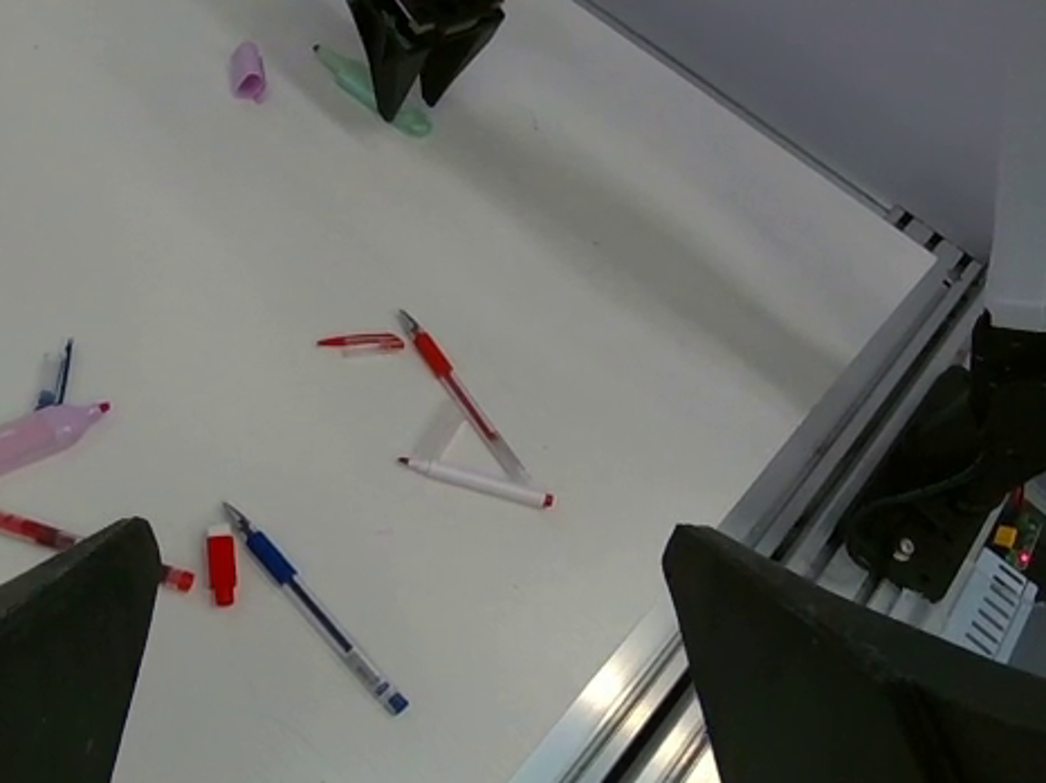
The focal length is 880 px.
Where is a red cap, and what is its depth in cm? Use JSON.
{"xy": [218, 539], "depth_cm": 43.0}
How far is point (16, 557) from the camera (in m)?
0.413
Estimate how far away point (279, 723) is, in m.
0.398
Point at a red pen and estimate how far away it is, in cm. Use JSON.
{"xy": [25, 528], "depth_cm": 41.6}
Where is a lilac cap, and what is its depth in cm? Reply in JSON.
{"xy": [250, 72], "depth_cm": 61.5}
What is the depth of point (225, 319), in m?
0.514
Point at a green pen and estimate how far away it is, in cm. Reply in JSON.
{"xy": [353, 79], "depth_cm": 65.5}
